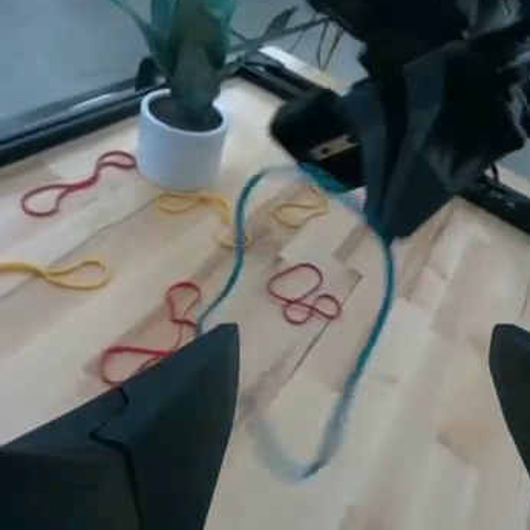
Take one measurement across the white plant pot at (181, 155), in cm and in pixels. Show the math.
Actual span ≈ 8.8 cm
Opposite edges: (139, 135), (222, 149)
Span in pixels = sqrt((222 - 139)^2 + (149 - 135)^2) = 84 px
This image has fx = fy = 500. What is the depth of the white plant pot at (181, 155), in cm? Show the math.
Depth = focal length * actual span / span in pixels = 500 * 8.8 / 84 = 52.4 cm
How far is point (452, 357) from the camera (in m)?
0.500
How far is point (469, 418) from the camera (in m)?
0.449
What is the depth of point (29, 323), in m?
0.382
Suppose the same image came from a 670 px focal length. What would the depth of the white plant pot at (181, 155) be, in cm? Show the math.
Depth = focal length * actual span / span in pixels = 670 * 8.8 / 84 = 70.2 cm
